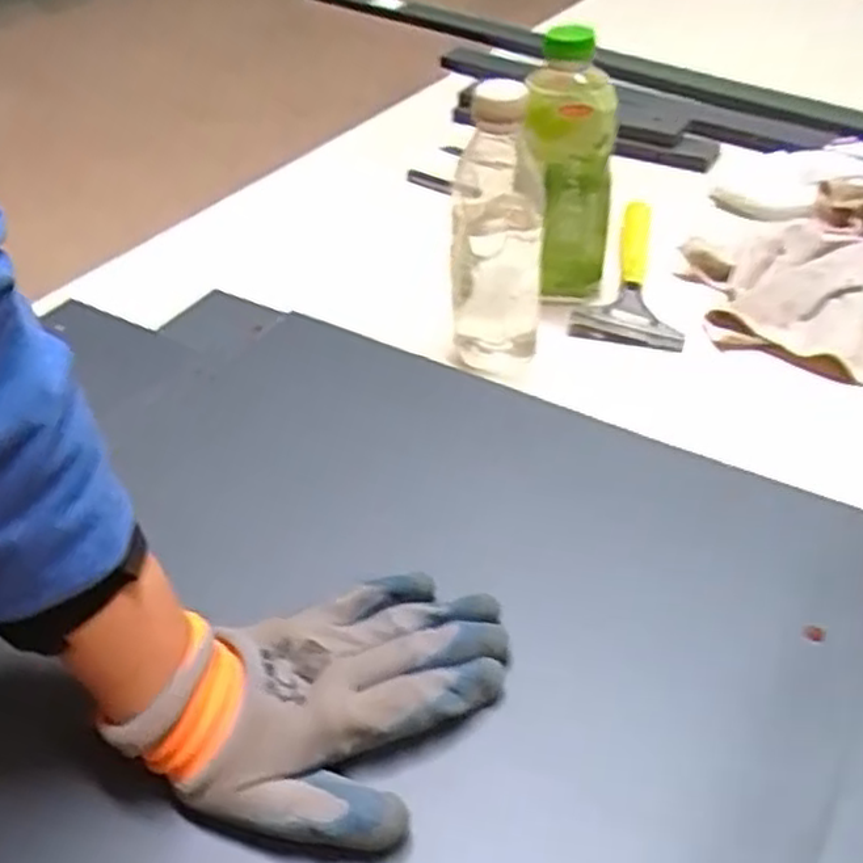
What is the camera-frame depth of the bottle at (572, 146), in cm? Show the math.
Edge pixels: (572, 24), (572, 302)
Physical size across the line of sight ≈ 23.5 cm
Apparent size = 302 - 24 = 278 px
Focal length ≈ 860 px
Distance from the camera = focal length * physical size / apparent size = 860 * 23.5 / 278 = 72.7 cm
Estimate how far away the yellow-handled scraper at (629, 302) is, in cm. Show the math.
Edge pixels: (630, 201), (630, 345)
Physical size across the line of sight ≈ 13.4 cm
Apparent size = 345 - 201 = 144 px
Distance from the camera = focal length * physical size / apparent size = 860 * 13.4 / 144 = 80.0 cm
